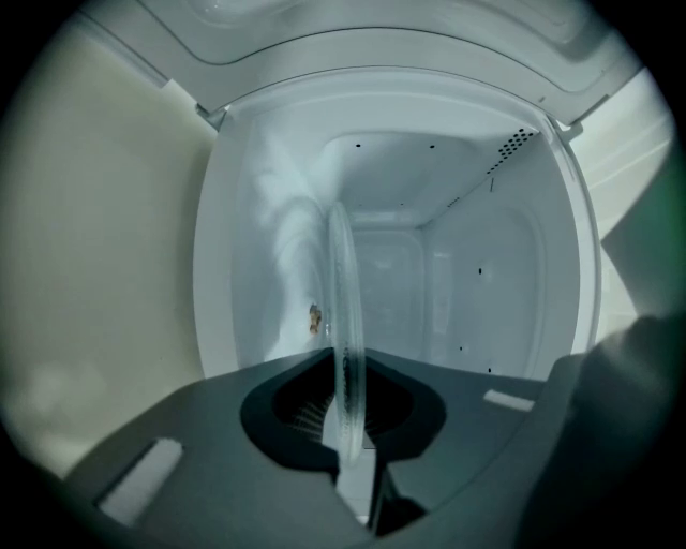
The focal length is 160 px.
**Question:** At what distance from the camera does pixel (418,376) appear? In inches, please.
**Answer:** 2.6 inches

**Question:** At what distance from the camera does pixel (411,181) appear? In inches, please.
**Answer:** 6.5 inches

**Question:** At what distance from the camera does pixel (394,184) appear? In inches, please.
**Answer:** 7.0 inches

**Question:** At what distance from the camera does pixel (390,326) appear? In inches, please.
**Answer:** 12.0 inches

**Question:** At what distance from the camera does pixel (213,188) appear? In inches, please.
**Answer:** 2.4 inches

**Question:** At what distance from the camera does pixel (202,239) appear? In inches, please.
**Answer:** 2.5 inches

